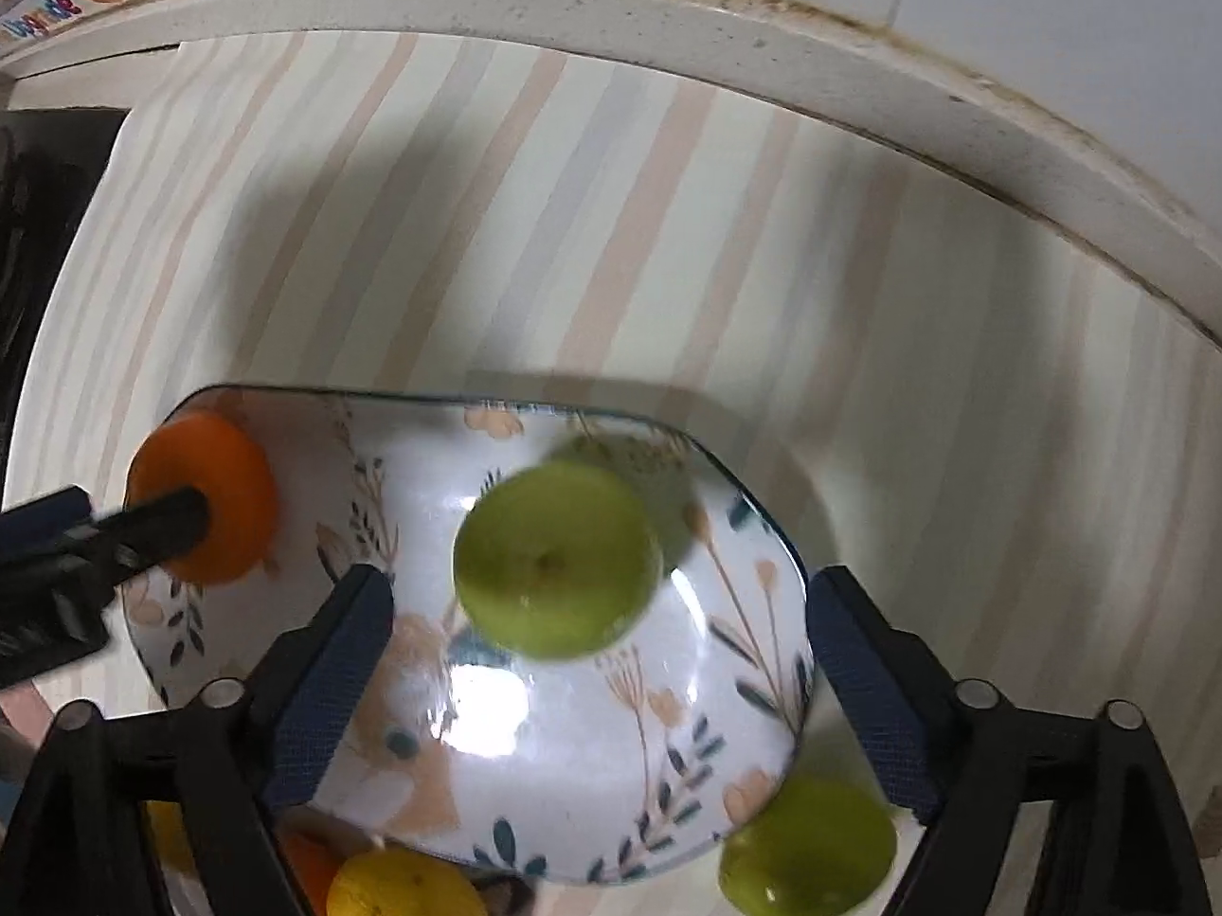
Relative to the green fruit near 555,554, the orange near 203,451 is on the left in the image.
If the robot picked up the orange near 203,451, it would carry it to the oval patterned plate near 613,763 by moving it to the right in the frame.
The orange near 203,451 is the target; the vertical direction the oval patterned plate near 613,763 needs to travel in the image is up.
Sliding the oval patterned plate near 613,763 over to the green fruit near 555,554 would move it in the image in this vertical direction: up.
